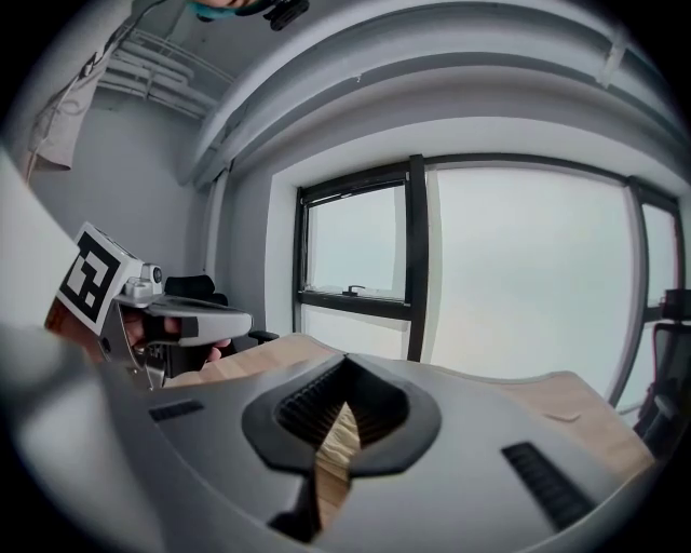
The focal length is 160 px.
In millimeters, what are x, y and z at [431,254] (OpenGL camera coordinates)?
(468, 102, -819)

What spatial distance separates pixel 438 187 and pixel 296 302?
128.1 cm

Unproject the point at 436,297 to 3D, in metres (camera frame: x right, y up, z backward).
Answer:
(0.515, -0.138, -0.839)

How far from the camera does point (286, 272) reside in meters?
1.198

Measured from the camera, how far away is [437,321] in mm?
834

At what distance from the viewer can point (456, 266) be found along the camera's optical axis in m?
0.790

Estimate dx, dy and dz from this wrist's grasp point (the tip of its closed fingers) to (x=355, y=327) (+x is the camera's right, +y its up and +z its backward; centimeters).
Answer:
(7.9, -32.3, -97.4)

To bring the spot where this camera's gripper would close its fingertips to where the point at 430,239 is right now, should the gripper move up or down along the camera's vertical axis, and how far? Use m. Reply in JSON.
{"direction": "up", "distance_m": 0.233}

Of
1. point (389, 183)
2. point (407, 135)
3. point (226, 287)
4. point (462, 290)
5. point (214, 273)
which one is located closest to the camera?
point (407, 135)

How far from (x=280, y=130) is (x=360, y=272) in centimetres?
114.9

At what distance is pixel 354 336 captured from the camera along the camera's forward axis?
108.4cm

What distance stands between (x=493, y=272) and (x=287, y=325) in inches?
55.37

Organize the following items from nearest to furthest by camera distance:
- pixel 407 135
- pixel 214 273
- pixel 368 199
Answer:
pixel 407 135, pixel 368 199, pixel 214 273

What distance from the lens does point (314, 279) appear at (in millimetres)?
1292

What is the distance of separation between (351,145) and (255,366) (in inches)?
44.45

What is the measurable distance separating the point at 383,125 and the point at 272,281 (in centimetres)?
114.5

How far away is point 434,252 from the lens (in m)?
0.839

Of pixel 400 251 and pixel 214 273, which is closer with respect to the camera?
pixel 400 251

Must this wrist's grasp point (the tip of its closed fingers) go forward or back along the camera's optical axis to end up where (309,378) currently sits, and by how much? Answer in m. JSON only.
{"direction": "back", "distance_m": 0.034}

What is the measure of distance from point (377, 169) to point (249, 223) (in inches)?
40.30

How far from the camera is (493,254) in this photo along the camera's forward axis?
2.241 ft

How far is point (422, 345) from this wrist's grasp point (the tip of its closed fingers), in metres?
0.857

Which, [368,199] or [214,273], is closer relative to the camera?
[368,199]

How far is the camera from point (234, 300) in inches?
50.75

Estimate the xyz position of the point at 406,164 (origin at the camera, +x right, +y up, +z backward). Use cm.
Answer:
(36.7, 65.0, -83.5)

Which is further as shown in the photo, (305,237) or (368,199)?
(305,237)

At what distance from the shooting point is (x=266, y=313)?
1046 mm
